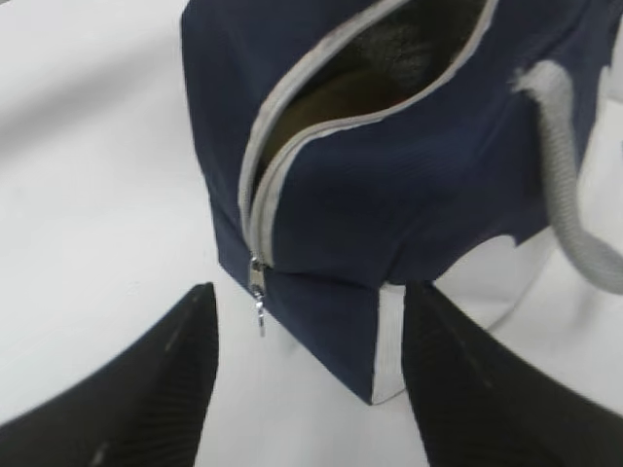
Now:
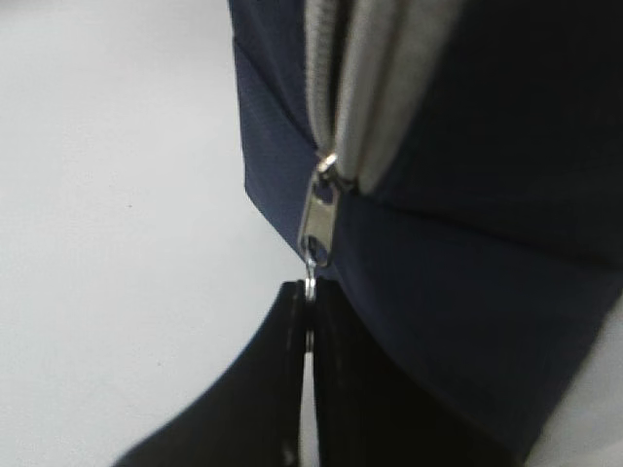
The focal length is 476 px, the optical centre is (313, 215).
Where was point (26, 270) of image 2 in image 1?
[81, 323]
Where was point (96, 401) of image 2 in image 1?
hidden
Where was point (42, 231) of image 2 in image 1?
[87, 297]
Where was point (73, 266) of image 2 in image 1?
[111, 317]
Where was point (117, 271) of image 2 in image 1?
[140, 318]
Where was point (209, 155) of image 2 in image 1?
[192, 238]
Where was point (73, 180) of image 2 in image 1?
[103, 262]
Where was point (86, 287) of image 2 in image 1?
[121, 329]
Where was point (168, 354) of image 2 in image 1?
hidden
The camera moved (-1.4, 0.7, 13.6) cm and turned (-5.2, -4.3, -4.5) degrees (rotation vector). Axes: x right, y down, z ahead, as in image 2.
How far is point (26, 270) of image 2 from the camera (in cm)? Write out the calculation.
Match in image 1: (81, 323)
Lens distortion: small
With the camera's turn undone = (81, 323) rotated by (5.2, 4.3, 4.5) degrees = (121, 259)
Parallax in x = 121 − 26 = 95 px
Pixels from centre = 121 − 313 = -192 px
Depth = (focal length × move right − pixels from centre × move ahead) ÷ parallax = (476 × (-1.4) − (-192) × 13.6) ÷ 95 = (-666.4 − (-2611.2)) ÷ 95 = 1944.8 ÷ 95 = 20.5 cm
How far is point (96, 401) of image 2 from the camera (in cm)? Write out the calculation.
Match in image 1: hidden, so can't triangulate
Estimated depth ≈ 17.3 cm
